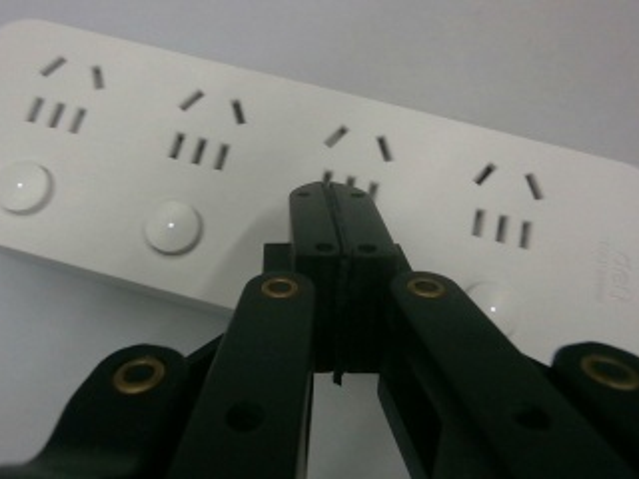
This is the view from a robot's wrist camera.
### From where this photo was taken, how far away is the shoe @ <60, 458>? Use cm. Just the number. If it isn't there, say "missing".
missing

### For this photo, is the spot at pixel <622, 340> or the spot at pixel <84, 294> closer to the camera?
spot at pixel <622, 340>

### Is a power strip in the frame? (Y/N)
Y.

